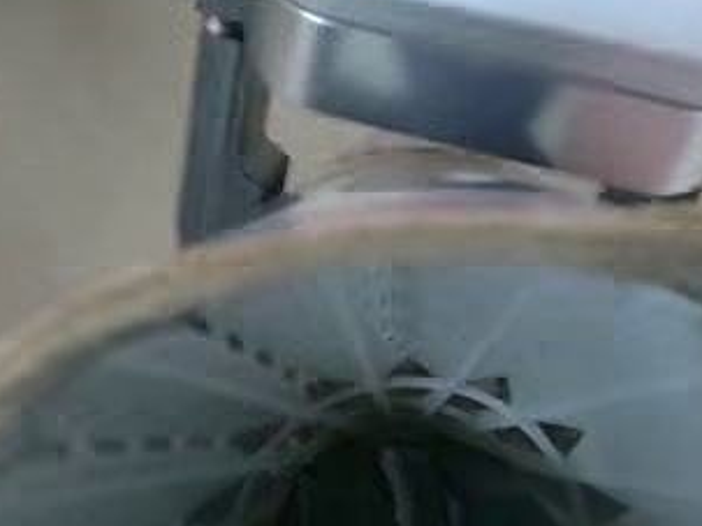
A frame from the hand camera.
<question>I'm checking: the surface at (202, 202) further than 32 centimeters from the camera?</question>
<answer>no</answer>
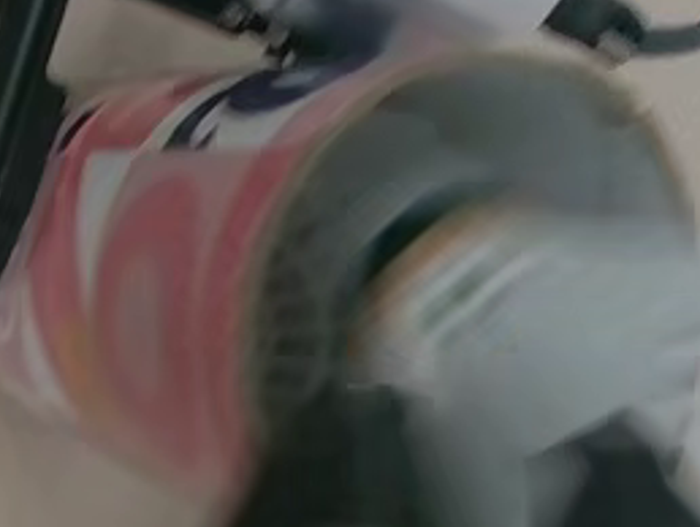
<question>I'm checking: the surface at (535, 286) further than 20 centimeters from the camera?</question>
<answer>no</answer>
